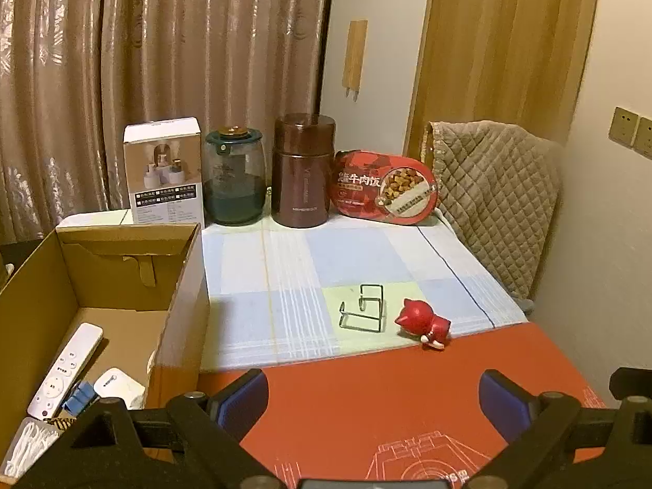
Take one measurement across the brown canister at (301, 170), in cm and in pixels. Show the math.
Actual size ≈ 10.7 cm
Edges: (272, 169), (332, 172)
Apparent size = √((332 − 272)² + (172 − 169)²) = 60 px
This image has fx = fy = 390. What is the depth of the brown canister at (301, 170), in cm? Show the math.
Distance from the camera = focal length × actual size / apparent size = 390 × 10.7 / 60 = 69.5 cm
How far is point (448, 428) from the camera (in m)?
0.39
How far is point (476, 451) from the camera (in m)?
0.37
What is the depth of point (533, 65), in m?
0.80
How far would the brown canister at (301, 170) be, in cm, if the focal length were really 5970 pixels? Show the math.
Distance from the camera = focal length × actual size / apparent size = 5970 × 10.7 / 60 = 1064.6 cm
